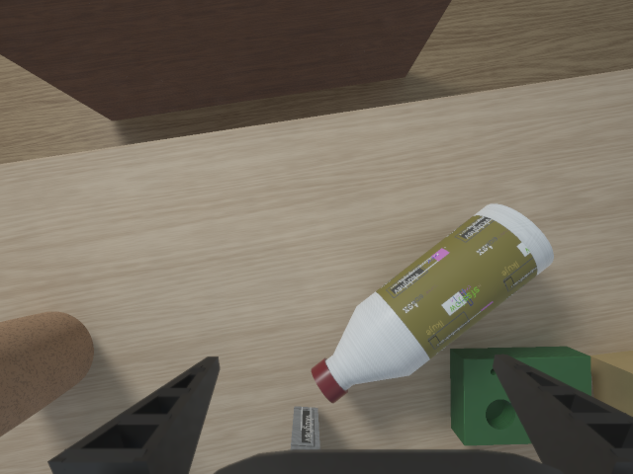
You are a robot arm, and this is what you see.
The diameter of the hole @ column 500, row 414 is 2.5 cm.
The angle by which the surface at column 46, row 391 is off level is 88°.
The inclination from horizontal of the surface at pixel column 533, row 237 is 6°.
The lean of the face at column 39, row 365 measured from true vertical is 1°.
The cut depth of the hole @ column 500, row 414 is 1.4 cm.
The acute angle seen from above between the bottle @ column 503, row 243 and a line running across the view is 38°.
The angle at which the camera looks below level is 89°.
